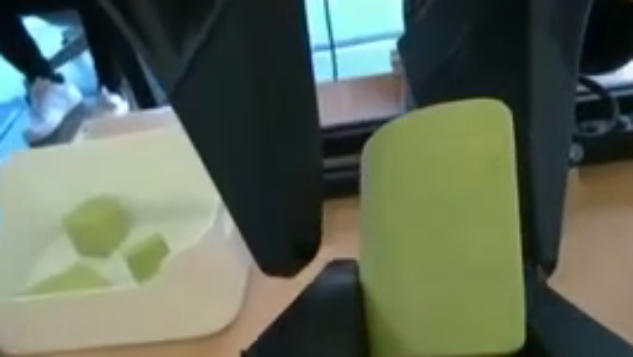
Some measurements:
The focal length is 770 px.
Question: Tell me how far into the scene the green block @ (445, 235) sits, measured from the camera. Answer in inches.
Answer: around 3.7 in

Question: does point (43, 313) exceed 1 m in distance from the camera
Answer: no

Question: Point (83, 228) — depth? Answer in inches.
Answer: around 23.3 in

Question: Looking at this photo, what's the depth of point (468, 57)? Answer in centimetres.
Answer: around 16.1 cm

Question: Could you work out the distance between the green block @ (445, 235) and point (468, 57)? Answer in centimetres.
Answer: around 7.8 cm

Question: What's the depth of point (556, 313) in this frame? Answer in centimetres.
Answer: around 8.5 cm

